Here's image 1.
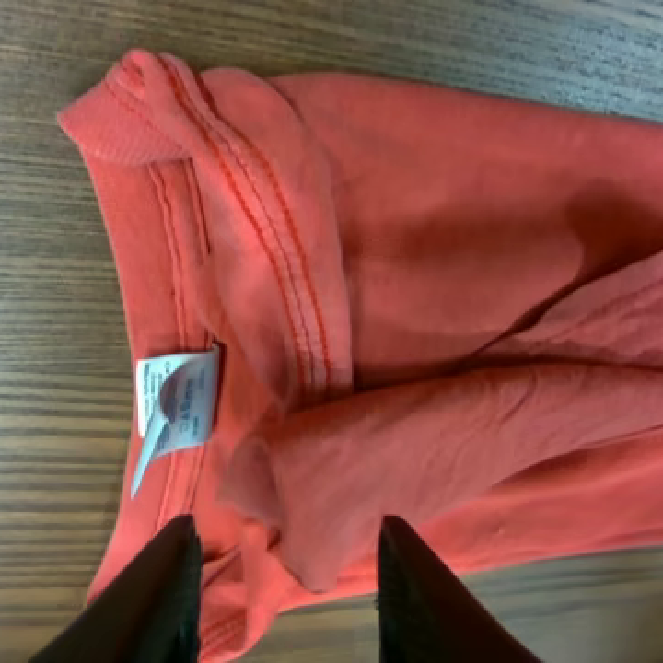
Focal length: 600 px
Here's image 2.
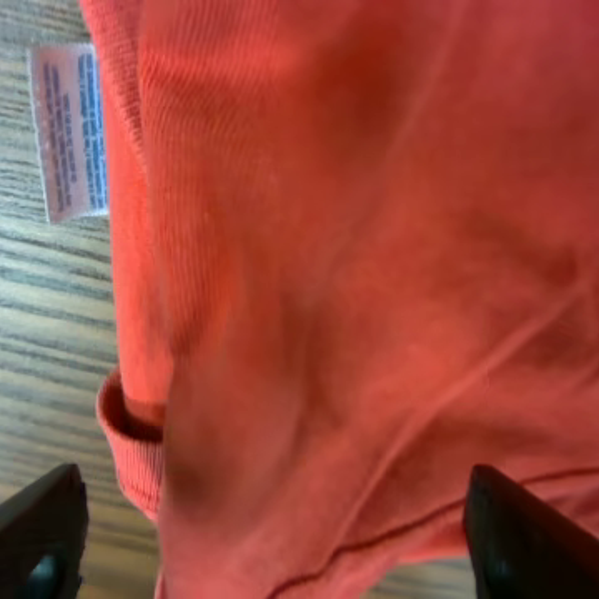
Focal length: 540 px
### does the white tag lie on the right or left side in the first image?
Left

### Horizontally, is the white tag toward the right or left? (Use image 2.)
Left

